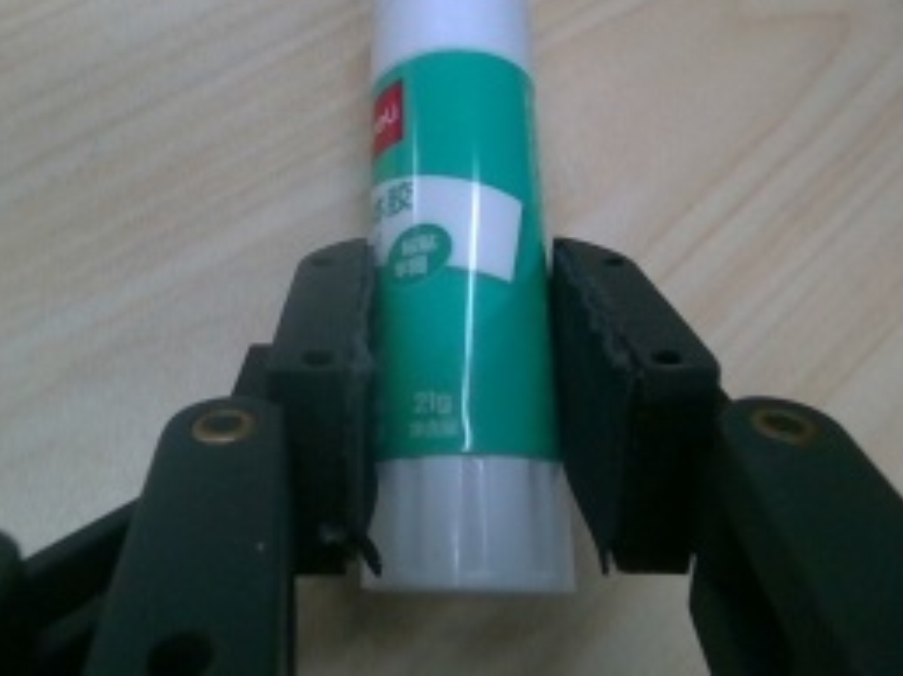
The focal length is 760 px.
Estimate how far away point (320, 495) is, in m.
0.07
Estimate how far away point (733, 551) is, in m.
0.07
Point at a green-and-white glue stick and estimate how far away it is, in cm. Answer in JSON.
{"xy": [467, 527], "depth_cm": 7.9}
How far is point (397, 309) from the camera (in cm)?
9.0
